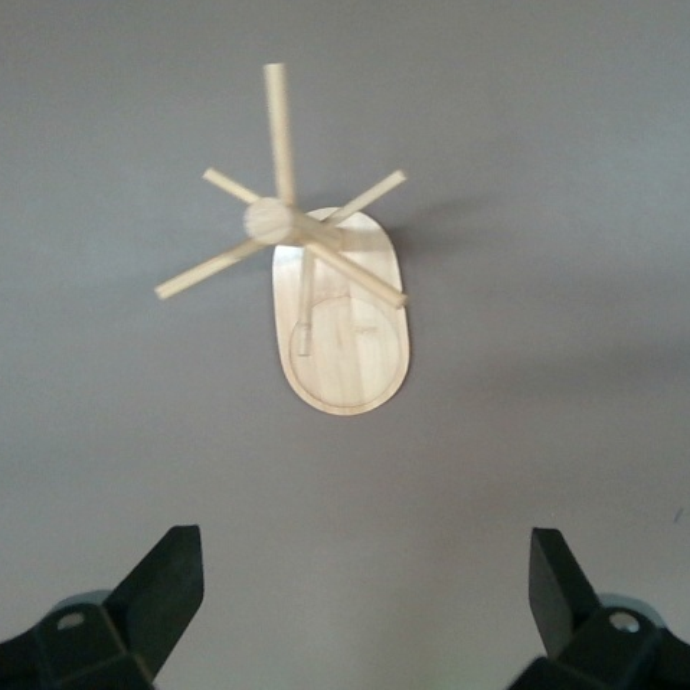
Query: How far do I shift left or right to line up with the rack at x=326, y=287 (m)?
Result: 0.068 m to the left, approximately.
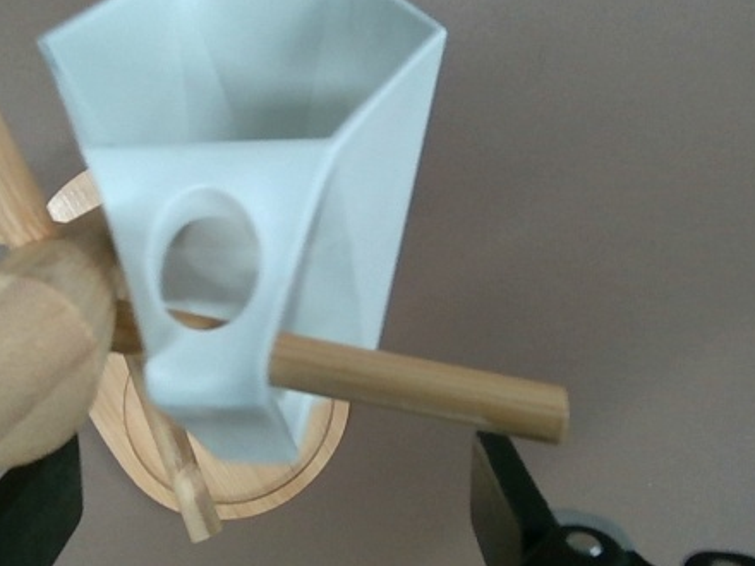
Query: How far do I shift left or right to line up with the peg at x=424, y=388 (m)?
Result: 0.028 m to the right, approximately.
